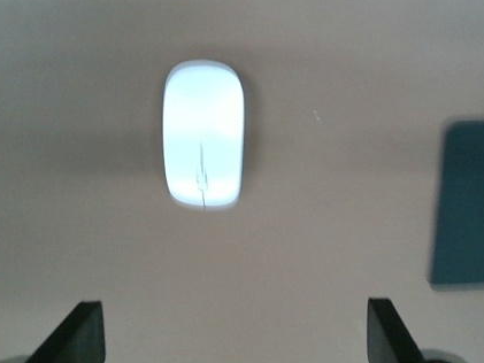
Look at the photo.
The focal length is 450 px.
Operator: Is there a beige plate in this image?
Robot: no
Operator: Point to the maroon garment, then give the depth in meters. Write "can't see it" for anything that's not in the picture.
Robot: can't see it
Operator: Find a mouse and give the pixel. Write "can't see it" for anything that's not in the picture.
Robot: (204, 134)
